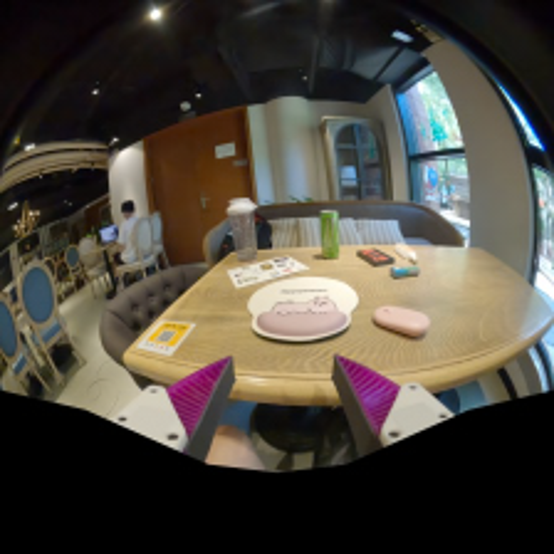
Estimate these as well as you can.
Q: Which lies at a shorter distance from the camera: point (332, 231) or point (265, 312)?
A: Should be point (265, 312).
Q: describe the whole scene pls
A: A gripper with purple-lined fingers faces a wooden table in what looks like a cafe. On the table are a white and pink cat-themed mat, a pink rounded object, a green can, a clear bottle and a few small items. Behind it are a cushioned bench, a brown door and a cabinet, with blue-backed chairs and a seated person off to the left and windows on the right.
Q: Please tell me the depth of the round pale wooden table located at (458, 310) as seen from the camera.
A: Roughly 12.3 inches from the viewpoint.
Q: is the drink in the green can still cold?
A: Can't tell its temperature from a photo.
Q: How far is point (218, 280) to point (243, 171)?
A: Looks like 110.5 inches.
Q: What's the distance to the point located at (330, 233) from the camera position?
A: 25.0 inches or so.
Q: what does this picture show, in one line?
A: A wide-angle view from a gripper of a wooden table with assorted small items in a cafe-like room.
